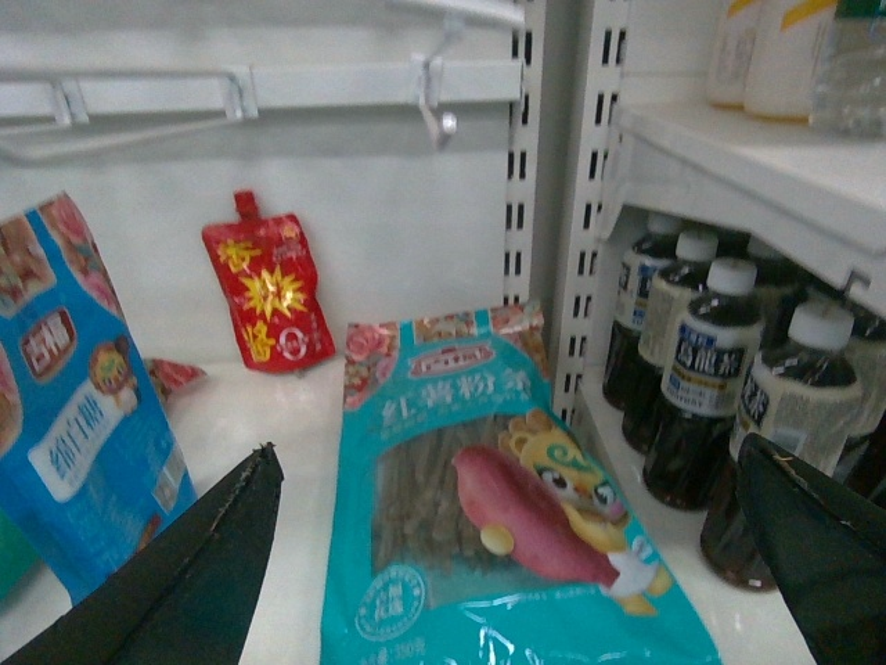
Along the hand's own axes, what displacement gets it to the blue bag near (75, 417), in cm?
left: 20.3 cm / down: 10.6 cm / forward: 15.4 cm

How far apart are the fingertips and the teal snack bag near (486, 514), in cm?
roughly 25.0 cm

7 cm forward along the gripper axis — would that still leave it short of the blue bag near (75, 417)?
yes

